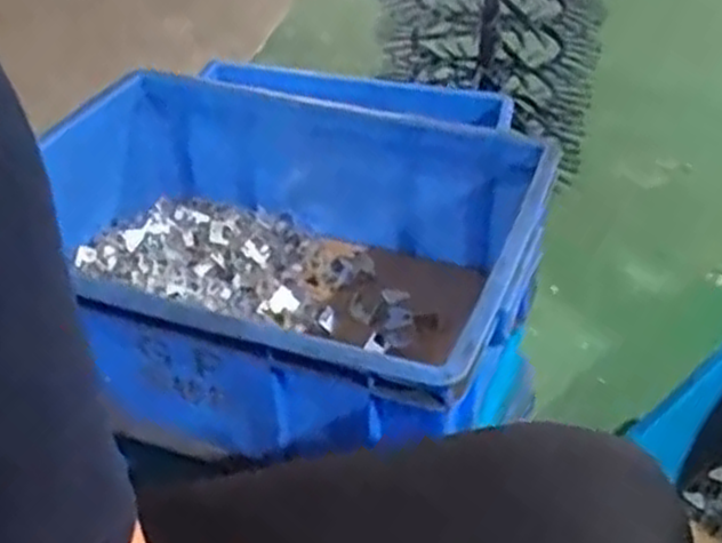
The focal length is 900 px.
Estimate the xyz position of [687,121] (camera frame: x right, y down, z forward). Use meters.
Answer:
(0.803, -0.369, 2.209)

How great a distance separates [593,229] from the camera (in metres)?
1.48

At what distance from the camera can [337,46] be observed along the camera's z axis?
2.10m

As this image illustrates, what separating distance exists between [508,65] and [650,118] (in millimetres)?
950

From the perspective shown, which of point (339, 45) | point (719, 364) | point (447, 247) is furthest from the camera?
point (339, 45)

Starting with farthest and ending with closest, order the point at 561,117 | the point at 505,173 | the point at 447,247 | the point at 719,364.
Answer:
the point at 561,117 > the point at 719,364 > the point at 447,247 > the point at 505,173

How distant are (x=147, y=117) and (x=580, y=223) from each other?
0.86 m

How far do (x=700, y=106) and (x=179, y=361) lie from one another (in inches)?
75.31

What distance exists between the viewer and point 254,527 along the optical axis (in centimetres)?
45.0

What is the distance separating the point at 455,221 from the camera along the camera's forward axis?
77.9cm

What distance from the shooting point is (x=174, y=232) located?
82.0cm

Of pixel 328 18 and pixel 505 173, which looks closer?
pixel 505 173

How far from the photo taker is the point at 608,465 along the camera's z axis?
423 mm

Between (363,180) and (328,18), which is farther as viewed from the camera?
(328,18)

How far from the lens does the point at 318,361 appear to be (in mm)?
553

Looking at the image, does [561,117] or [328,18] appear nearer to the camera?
[561,117]

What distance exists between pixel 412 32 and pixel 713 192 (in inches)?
36.06

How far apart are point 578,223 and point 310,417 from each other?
3.328 ft

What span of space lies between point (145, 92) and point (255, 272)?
204 mm

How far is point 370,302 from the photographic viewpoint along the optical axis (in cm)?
80.0

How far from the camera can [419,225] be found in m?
0.82

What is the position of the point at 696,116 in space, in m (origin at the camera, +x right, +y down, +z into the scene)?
(0.822, -0.381, 2.198)

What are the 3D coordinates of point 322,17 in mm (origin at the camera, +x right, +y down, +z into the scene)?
(-91, -600, 2132)
